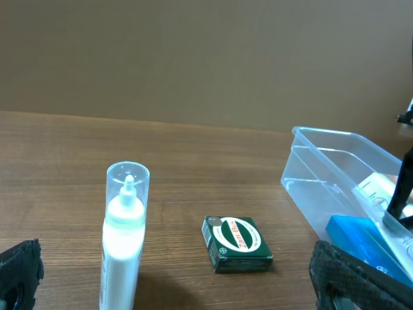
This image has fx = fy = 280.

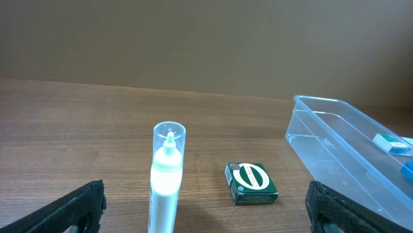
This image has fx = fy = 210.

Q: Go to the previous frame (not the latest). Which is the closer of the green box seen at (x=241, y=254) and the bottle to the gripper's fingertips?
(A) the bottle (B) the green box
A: (A) the bottle
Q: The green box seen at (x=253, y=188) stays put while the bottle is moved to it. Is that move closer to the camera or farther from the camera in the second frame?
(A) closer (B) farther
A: (B) farther
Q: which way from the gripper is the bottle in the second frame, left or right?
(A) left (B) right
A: (A) left
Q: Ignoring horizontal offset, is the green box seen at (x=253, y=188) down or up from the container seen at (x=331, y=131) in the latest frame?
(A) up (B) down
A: (B) down
